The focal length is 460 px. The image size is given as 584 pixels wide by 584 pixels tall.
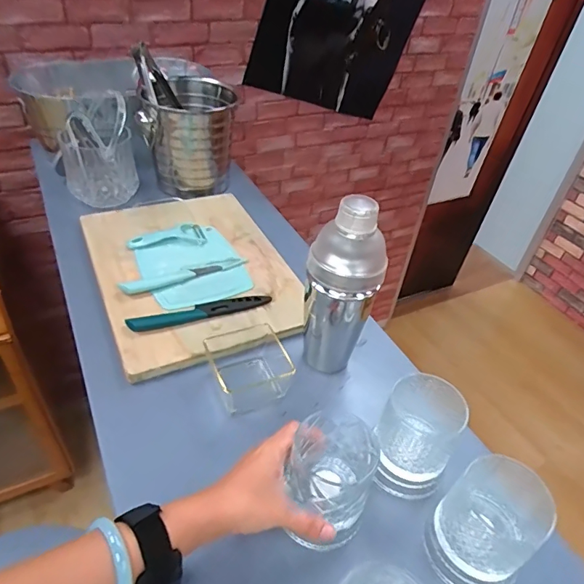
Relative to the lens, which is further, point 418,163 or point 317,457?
point 418,163

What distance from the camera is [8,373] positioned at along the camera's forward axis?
3.358 ft

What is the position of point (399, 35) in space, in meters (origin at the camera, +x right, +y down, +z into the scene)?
(0.305, -0.724, 1.301)

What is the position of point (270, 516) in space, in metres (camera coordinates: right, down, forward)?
(-0.018, 0.186, 0.381)

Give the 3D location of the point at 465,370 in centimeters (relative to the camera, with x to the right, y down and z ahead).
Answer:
(76.3, 34.6, 201.8)

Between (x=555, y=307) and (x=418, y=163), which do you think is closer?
(x=418, y=163)

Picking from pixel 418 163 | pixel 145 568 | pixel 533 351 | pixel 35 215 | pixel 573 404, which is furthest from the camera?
pixel 533 351

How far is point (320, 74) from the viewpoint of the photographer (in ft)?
4.143

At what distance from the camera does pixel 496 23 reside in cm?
148.7

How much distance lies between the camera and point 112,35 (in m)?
1.003

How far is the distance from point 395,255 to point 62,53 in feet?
4.459

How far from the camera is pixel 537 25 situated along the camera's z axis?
1573 mm

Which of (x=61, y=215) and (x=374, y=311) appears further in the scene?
(x=374, y=311)

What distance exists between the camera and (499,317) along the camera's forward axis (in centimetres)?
235.9

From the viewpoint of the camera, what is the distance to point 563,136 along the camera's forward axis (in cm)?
214.1

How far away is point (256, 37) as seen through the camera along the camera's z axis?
3.717 feet

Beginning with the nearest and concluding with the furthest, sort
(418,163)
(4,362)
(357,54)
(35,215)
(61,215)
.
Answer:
(61,215) → (4,362) → (35,215) → (357,54) → (418,163)

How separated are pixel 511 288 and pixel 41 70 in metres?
2.321

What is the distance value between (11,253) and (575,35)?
2.231 meters

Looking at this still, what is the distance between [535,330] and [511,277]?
0.355 m

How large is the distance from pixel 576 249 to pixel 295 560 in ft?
7.619

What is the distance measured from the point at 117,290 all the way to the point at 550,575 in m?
0.587

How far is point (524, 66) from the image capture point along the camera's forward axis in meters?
1.671
